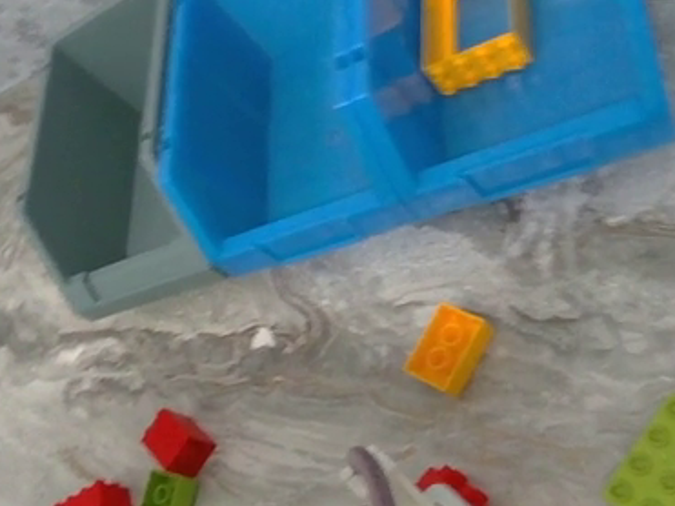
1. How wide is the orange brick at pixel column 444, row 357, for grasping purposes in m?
about 0.035 m
